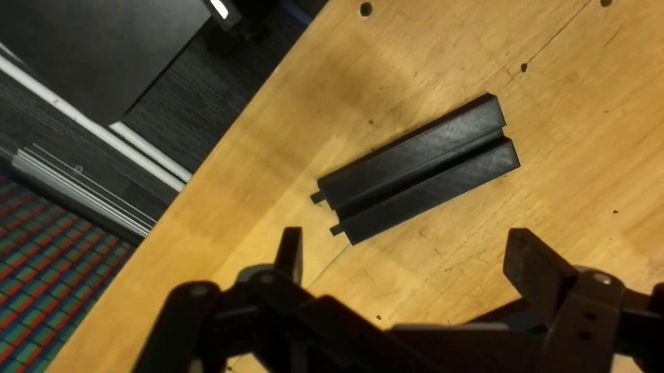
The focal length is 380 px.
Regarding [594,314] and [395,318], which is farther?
[395,318]

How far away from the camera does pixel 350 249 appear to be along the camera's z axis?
0.348 meters

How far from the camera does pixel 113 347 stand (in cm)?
38.6

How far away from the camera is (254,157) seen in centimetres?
31.4

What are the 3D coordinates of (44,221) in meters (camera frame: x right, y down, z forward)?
(-0.829, 0.096, 1.094)

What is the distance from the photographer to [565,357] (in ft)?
0.247

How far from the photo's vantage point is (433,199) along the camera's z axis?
12.57 inches

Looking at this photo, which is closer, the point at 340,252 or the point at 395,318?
the point at 340,252

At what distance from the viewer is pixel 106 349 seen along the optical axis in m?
0.387

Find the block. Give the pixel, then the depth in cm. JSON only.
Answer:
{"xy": [418, 163], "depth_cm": 31.2}

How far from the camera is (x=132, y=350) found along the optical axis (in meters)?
0.388

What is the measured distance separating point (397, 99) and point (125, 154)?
1.155 m

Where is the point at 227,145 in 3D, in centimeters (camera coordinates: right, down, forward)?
(-8.7, -3.5, 31.0)

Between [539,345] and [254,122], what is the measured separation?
0.261m

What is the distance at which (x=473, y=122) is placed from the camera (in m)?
0.298

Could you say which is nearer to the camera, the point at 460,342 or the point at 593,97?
the point at 460,342

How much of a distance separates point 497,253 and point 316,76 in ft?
0.749

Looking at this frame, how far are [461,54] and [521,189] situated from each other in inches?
5.08
